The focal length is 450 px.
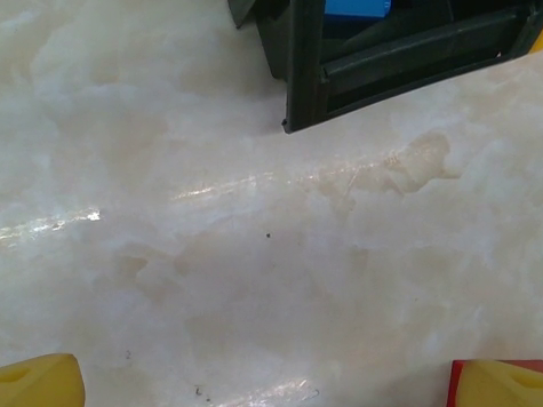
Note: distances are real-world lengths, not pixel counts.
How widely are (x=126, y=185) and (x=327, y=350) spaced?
12.5cm

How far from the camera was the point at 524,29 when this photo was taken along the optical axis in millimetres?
189

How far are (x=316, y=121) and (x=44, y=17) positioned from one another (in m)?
0.12

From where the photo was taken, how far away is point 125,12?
0.619 feet

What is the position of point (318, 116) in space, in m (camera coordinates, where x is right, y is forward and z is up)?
(0.018, 0.177, 0.034)

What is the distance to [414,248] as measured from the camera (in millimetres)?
232

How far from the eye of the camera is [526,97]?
0.25 metres

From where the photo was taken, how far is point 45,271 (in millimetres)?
185

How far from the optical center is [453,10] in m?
0.23

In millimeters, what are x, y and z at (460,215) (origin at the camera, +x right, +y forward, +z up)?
(100, 239, -6)

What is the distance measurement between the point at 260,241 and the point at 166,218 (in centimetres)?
4.4

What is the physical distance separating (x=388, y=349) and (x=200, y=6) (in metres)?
0.19

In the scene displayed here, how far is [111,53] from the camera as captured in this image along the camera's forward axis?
0.617 feet

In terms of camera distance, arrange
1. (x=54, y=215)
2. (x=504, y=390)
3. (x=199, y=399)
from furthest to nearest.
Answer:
(x=199, y=399) → (x=54, y=215) → (x=504, y=390)

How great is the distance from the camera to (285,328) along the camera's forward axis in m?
0.22

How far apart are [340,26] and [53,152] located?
0.13m

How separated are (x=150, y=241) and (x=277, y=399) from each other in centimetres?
9.9

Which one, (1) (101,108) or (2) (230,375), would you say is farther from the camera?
(2) (230,375)

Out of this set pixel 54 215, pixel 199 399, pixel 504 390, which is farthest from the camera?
pixel 199 399

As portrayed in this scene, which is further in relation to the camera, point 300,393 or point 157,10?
point 300,393

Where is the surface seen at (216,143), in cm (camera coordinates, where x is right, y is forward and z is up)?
(-2.5, 20.2, 2.7)

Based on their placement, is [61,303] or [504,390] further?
[61,303]

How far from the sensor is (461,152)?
0.777 feet
